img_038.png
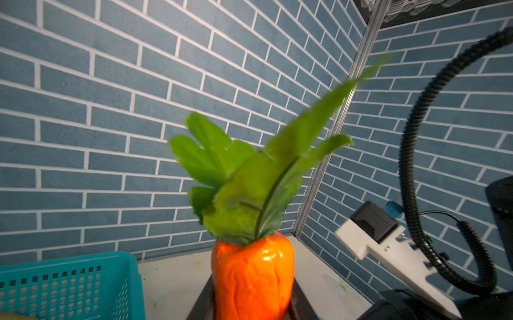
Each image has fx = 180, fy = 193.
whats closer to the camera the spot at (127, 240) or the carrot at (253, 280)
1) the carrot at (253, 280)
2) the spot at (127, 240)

1

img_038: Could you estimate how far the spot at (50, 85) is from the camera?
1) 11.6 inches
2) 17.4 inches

1

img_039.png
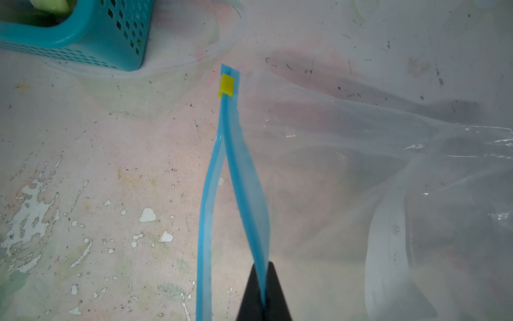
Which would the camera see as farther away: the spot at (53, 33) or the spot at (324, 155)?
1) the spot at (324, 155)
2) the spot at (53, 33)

1

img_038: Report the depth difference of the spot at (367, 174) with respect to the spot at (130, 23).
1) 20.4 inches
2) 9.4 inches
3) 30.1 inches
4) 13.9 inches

4

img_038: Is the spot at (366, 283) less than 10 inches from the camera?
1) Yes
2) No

2

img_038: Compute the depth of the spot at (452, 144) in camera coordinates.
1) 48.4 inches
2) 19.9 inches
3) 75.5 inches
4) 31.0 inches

2

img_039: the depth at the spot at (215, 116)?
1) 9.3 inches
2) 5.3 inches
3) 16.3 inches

1

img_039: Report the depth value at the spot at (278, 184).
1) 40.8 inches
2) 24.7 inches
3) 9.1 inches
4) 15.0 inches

3

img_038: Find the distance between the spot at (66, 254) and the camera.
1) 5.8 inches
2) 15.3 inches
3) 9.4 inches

2

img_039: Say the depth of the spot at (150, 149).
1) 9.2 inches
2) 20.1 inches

1

